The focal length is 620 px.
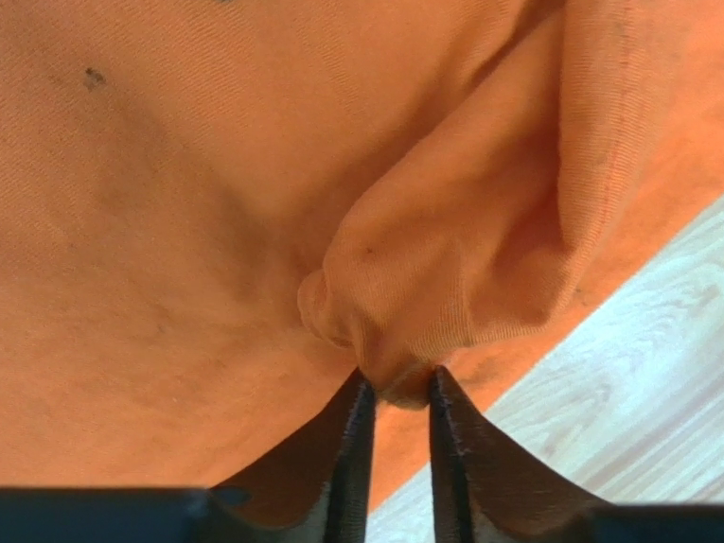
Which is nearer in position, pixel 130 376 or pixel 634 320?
pixel 130 376

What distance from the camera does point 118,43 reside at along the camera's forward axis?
0.11 meters

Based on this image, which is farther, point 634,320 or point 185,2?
point 634,320

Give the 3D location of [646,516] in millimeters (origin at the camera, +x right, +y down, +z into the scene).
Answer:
(15, 13, 31)

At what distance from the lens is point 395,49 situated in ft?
0.41

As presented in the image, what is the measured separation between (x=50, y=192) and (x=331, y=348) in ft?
0.24

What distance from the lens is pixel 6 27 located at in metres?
0.10

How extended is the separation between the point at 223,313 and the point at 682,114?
12.1cm

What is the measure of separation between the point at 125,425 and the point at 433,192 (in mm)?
93

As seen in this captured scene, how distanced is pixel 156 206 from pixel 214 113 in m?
0.02

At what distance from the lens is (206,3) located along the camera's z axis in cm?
10.7

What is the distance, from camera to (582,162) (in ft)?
0.40

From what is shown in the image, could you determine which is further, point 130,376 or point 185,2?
point 130,376

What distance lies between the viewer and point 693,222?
184 mm

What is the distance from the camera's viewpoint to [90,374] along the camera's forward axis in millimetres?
143

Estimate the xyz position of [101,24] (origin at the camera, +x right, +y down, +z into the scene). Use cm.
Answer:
(-4.2, -4.0, 10.5)

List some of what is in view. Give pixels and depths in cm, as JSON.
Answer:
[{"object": "orange cloth", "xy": [74, 235], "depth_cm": 12.5}]

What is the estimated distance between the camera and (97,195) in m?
0.12
